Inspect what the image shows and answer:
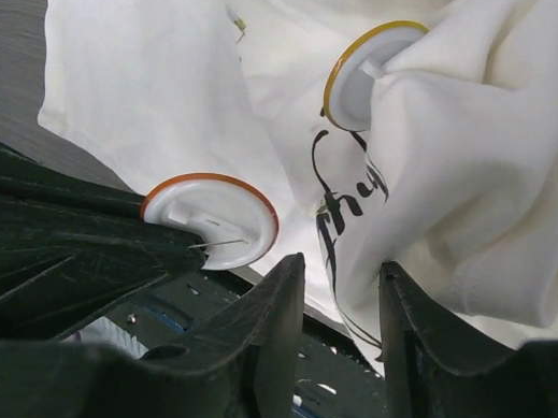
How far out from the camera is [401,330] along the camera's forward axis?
0.287 ft

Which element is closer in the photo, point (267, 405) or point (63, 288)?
point (267, 405)

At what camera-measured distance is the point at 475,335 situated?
0.261ft

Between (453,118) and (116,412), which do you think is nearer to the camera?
(116,412)

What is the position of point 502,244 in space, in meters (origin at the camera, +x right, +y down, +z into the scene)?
(0.062, 0.010, 0.121)

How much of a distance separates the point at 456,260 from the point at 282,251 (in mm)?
161

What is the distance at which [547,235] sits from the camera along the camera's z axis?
0.117 metres

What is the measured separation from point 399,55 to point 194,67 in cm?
18.2

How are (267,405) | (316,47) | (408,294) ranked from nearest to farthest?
(267,405)
(408,294)
(316,47)

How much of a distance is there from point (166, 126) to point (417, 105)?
23.5 cm

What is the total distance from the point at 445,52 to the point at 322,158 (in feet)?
0.261

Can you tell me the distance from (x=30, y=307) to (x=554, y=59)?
0.176 meters

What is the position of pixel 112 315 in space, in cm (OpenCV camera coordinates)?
(-15.1, 9.8, 45.2)

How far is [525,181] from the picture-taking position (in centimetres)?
11.5

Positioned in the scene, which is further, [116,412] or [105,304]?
[105,304]

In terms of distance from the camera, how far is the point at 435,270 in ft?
0.431

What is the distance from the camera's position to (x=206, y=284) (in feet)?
1.144

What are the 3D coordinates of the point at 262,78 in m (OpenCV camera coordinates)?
(-0.007, -0.063, 0.232)

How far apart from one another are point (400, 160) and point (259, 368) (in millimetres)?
79

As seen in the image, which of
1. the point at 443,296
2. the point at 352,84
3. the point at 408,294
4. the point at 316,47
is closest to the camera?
the point at 408,294

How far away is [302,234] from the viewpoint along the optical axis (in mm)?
266

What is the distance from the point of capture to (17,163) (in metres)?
0.154

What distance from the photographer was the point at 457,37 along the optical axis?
0.427ft
